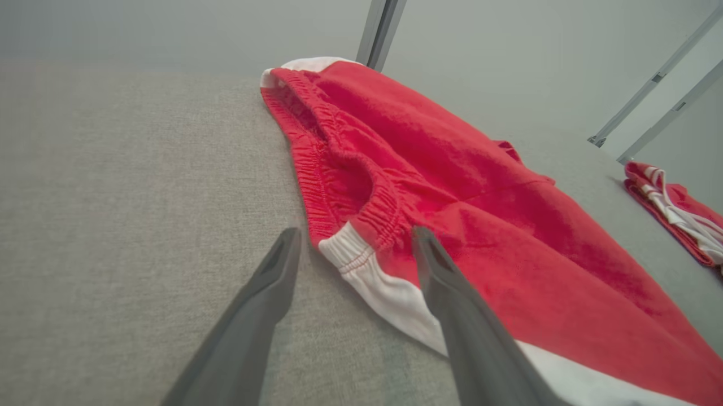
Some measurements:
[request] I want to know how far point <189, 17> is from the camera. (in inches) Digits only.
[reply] 17.2
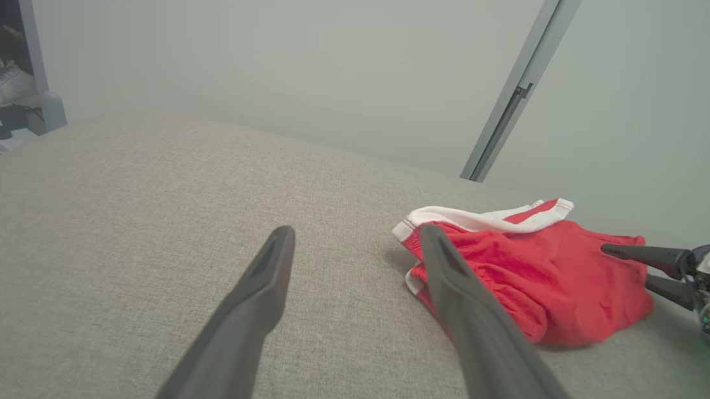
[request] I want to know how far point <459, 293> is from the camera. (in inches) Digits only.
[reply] 3.0
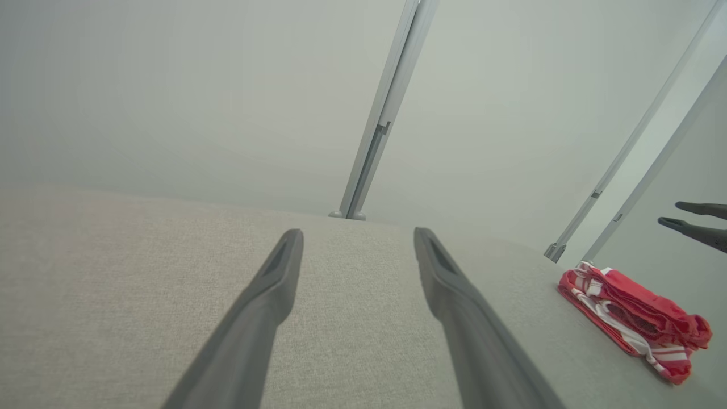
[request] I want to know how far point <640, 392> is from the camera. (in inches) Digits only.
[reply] 11.3
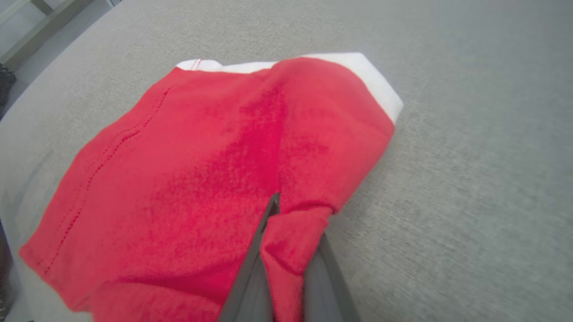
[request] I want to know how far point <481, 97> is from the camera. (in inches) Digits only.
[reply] 4.8
